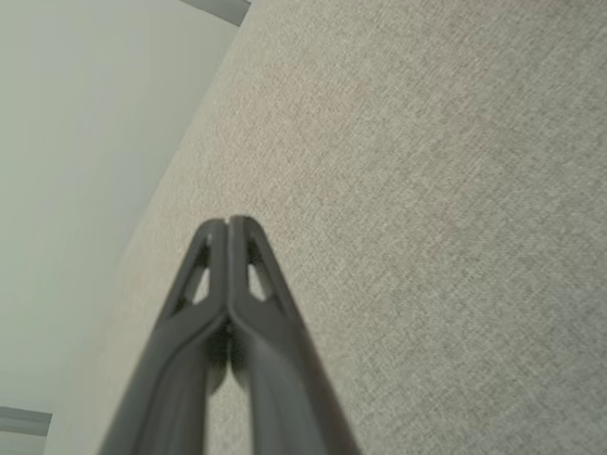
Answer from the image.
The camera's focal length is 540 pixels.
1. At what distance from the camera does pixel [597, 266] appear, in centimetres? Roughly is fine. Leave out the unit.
15
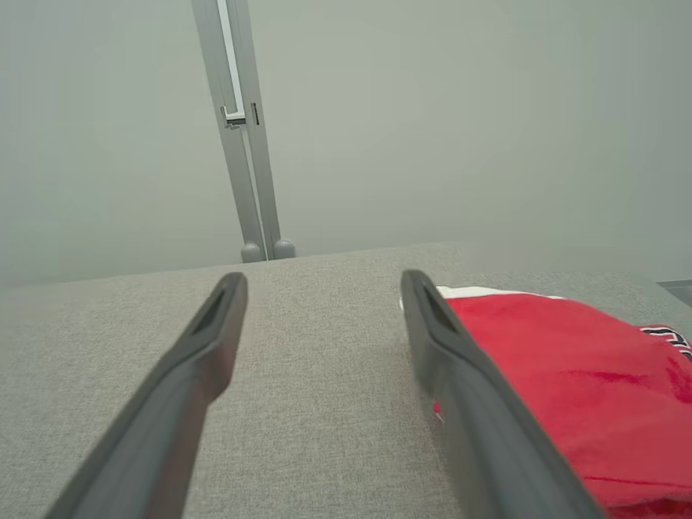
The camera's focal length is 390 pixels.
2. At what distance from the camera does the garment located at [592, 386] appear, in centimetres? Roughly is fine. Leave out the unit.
22
